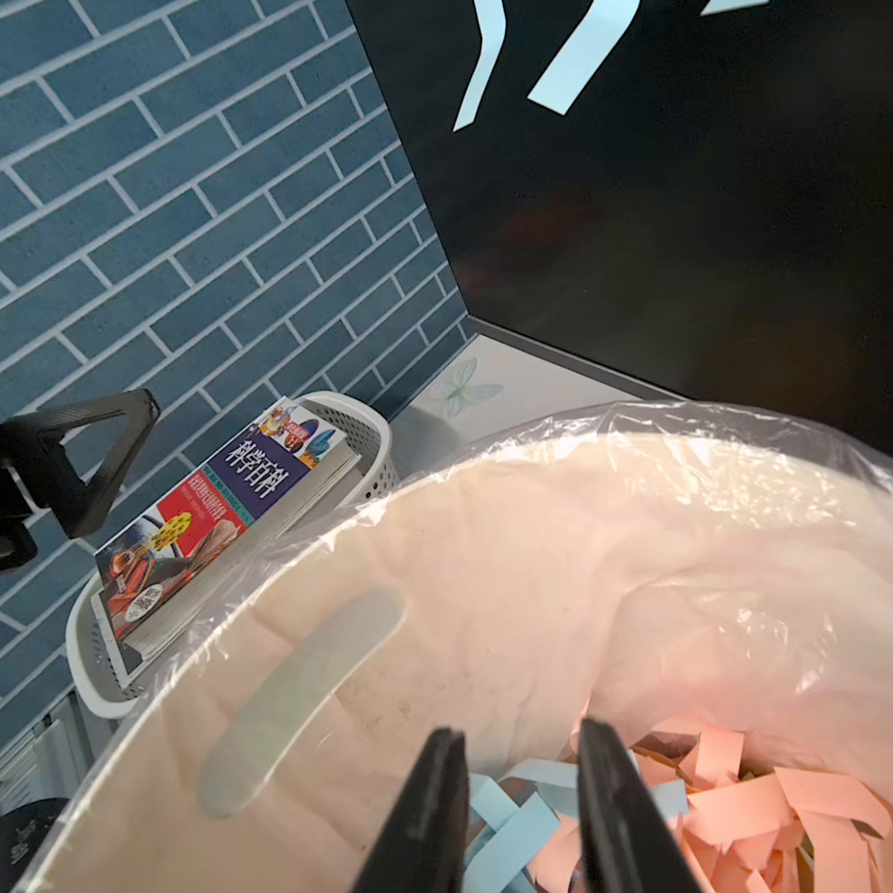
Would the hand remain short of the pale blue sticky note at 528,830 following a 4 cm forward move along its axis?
Yes.
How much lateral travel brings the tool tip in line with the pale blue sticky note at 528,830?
For the pale blue sticky note at 528,830: 1.0 cm to the right.
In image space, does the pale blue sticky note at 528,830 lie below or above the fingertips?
The pale blue sticky note at 528,830 appears below the fingertips in the image.
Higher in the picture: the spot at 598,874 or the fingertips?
In the picture, the fingertips appear higher than the spot at 598,874.
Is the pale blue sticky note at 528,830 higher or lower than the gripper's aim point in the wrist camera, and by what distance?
18.9 cm down in the tool frame.
